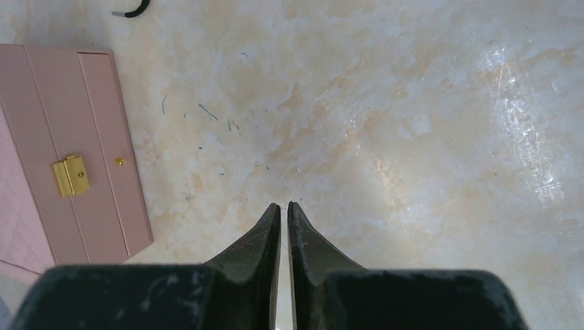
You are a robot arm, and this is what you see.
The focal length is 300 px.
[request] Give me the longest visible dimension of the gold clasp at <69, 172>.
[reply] About 3.6 centimetres
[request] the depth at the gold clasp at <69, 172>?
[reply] About 26.9 centimetres
